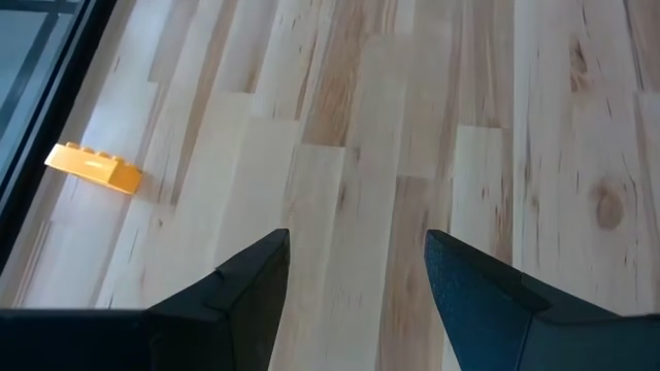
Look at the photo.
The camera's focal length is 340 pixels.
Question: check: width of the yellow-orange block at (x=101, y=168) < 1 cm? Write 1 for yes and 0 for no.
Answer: 0

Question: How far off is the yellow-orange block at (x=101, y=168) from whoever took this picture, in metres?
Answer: 0.265 m.

